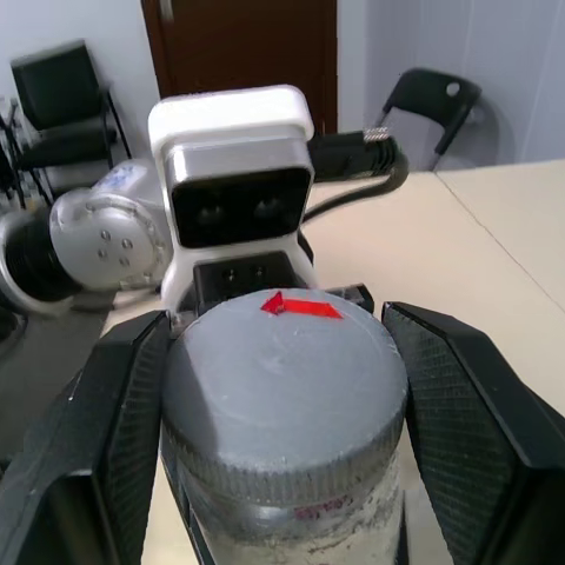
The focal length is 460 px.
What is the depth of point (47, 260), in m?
0.254
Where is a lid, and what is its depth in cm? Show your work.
Pixel: (285, 403)
Edges: (164, 397), (405, 397)
Span in the image = 405 - 164 = 241 px
Physical span ≈ 4.3 cm
Distance from the camera = focal length × physical span / span in the image = 460 × 4.3 / 241 = 8.2 cm
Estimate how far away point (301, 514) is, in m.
0.074
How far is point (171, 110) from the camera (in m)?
0.129
